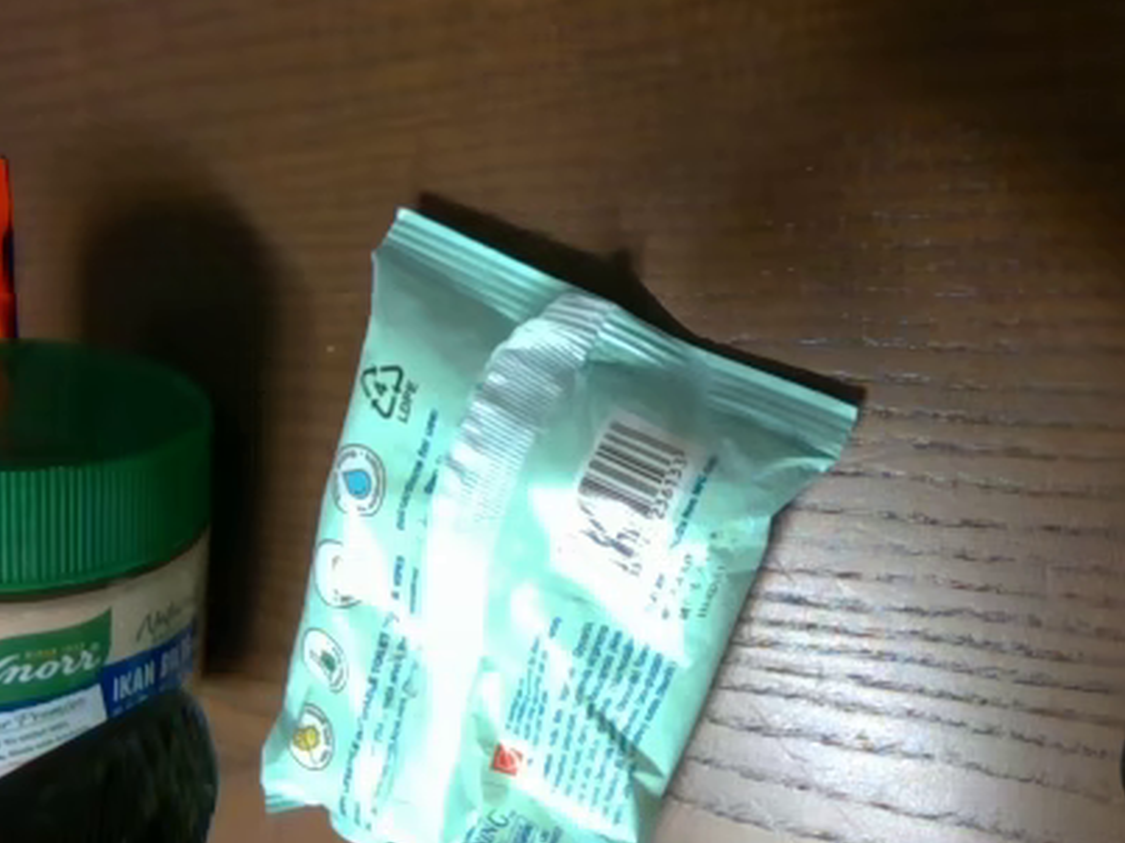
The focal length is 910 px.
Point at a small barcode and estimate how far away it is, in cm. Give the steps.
Location: (635, 475)
Edge pixels: (601, 545), (653, 433)
Size in the image = √((653 − 601)² + (545 − 433)²) = 123 px
Actual size ≈ 1.9 cm
Depth = focal length × actual size / size in the image = 910 × 1.9 / 123 = 14.1 cm
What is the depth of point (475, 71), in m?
0.153
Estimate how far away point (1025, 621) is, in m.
0.140
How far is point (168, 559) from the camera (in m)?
0.170
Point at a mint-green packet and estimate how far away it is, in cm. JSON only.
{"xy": [570, 464], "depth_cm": 14.3}
